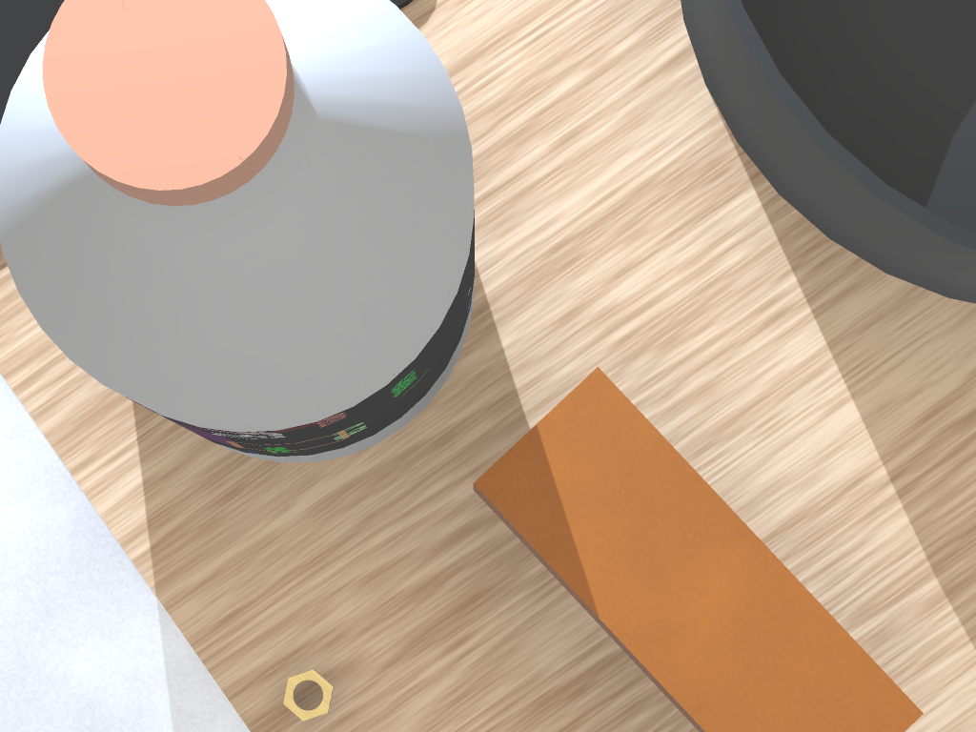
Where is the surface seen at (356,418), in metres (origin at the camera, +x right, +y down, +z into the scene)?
(-0.023, 0.009, 0.585)

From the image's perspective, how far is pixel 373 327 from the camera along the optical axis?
1.650ft

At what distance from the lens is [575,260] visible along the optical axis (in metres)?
0.702

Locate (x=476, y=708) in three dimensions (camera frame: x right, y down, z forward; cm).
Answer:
(-0.3, 7.3, 69.6)

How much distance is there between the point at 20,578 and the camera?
2.290 feet

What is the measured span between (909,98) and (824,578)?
0.342 feet

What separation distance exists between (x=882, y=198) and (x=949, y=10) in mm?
108

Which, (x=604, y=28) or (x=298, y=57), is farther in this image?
(x=604, y=28)

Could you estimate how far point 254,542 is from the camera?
2.291 ft

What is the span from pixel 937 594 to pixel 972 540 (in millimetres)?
14

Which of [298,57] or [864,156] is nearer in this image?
[298,57]

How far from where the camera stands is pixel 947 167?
70.0 centimetres

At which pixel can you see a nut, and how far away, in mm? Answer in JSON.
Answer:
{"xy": [295, 706], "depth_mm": 691}

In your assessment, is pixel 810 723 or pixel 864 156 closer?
pixel 810 723

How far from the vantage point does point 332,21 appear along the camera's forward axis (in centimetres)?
49.2

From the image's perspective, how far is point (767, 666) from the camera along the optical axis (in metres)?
0.648

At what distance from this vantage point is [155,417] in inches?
27.55
